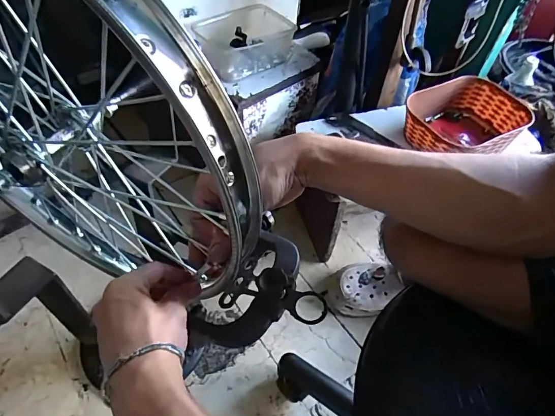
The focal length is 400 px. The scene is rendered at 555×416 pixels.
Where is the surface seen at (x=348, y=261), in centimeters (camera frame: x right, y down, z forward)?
(15.4, 11.6, 86.4)

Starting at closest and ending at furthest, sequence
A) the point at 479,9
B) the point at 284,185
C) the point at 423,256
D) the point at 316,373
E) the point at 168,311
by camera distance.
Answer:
1. the point at 168,311
2. the point at 284,185
3. the point at 423,256
4. the point at 316,373
5. the point at 479,9

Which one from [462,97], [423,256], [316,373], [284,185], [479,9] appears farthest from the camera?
[462,97]

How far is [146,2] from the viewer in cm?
23.2

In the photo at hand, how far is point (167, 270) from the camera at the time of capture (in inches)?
13.71

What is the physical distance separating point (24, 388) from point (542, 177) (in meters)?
0.790

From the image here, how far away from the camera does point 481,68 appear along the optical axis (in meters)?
0.930

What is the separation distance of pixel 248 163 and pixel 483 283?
23.8 centimetres

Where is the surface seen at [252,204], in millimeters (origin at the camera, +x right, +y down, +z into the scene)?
(-22, -3, 340)

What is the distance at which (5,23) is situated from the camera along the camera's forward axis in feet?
1.012

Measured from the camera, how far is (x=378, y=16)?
2.552 feet

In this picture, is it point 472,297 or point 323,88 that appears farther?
point 323,88

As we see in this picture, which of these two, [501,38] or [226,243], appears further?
[501,38]

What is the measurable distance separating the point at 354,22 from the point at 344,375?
0.625m

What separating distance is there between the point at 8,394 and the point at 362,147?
0.708 m

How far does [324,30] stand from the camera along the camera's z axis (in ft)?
3.487

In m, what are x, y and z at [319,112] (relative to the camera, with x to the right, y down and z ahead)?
(0.091, -0.206, 0.856)

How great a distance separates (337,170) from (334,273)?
515mm

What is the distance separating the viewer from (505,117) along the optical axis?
757mm

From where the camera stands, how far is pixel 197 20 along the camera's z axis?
2.429ft

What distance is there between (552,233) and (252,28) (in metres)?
0.674

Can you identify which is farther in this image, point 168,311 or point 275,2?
point 275,2

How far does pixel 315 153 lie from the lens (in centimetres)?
34.4
